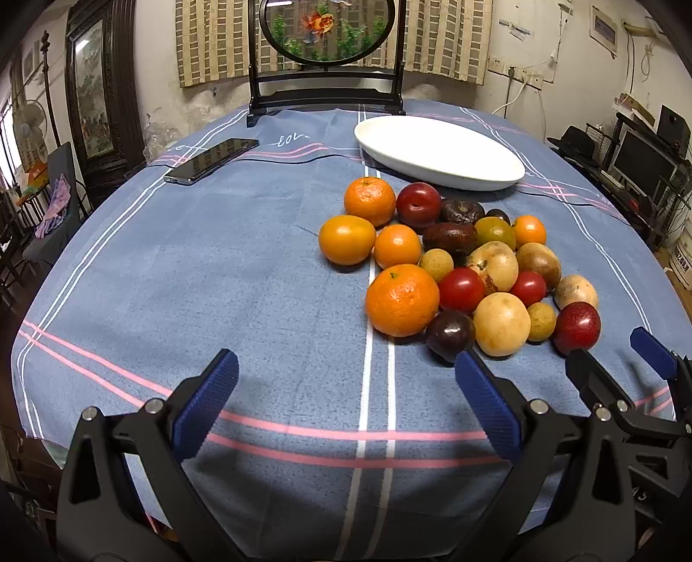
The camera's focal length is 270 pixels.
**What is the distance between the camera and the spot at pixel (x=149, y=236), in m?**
Maybe 0.222 m.

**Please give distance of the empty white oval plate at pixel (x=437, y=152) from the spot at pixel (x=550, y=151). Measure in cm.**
About 42.4 cm apart.

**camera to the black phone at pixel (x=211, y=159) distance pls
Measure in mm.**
That's 335 mm.

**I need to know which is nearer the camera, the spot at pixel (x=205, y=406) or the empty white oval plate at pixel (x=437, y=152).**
The spot at pixel (x=205, y=406) is nearer.

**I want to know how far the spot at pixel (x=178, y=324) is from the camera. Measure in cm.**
Close to 15.6 cm.

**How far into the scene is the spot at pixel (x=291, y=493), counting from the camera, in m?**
Estimated at 0.088 m.

